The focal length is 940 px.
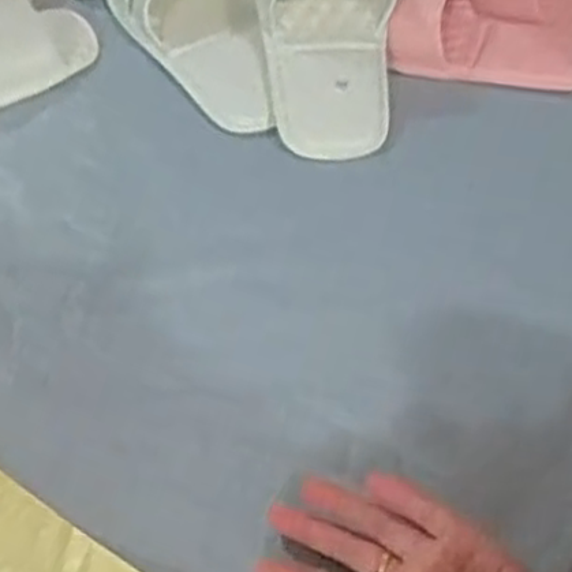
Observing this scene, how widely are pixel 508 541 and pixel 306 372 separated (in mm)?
144

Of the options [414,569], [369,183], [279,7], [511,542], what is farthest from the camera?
[279,7]

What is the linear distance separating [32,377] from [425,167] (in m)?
0.311

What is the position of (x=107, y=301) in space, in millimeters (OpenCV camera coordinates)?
(-112, 9, 586)

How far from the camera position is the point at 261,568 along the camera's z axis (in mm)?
448

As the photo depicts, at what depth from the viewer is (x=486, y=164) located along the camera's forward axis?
26.49 inches

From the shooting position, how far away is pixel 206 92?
0.742 m

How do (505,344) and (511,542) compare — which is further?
(505,344)

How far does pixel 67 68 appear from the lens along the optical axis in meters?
0.769

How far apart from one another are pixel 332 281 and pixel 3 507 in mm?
242

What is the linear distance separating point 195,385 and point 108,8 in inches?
17.41

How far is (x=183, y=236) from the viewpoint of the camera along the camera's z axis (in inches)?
25.16

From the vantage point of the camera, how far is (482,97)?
72.4cm

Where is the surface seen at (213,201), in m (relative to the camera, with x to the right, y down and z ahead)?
(-0.051, -0.060, 0.663)

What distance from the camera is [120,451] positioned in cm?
52.5

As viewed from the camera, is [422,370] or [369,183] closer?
[422,370]

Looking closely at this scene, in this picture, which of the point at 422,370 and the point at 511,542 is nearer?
the point at 511,542

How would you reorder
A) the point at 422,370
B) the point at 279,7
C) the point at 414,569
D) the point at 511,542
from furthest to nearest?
the point at 279,7 > the point at 422,370 > the point at 511,542 > the point at 414,569

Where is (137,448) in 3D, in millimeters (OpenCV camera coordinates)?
(-84, 92, 525)

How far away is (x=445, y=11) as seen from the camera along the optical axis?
76.9cm

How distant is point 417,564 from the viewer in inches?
16.75

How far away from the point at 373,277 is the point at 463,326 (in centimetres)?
6.4
